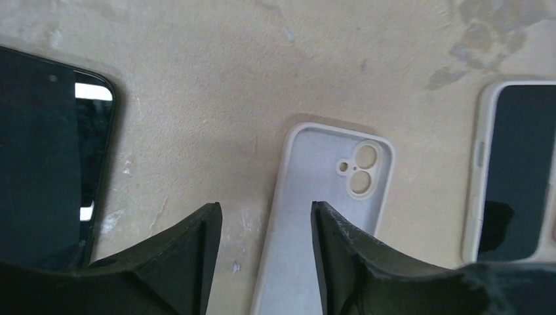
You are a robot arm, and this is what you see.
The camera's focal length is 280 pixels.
Prompt: The phone case @ column 315, row 170 is how far from the camera? A rough figure will do. Reply in plain English.
Response: Looks like 19 cm.

Prompt: Pixel column 273, row 246 is how far from the camera? A rough figure will do. Reply in plain English.
Response: Looks like 19 cm.

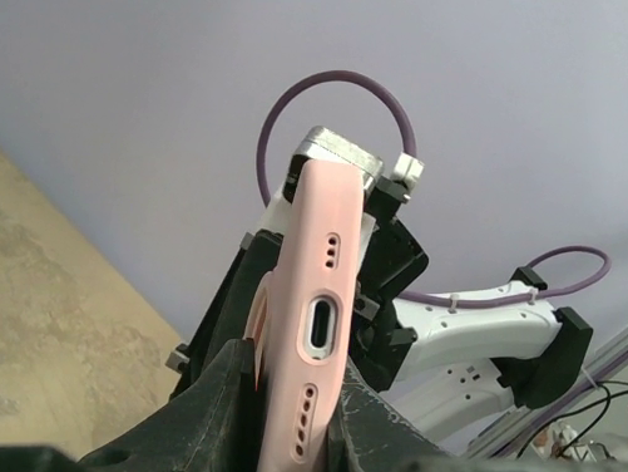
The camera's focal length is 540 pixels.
Prompt: The pink phone case @ column 311, row 255 is how far from the camera? A rough figure will do. Reply in plain English.
Response: Looks like 8 cm.

Prompt: The charging port @ column 319, row 324 is how far from the camera? A rough figure will do. Reply in plain English.
Response: Looks like 8 cm.

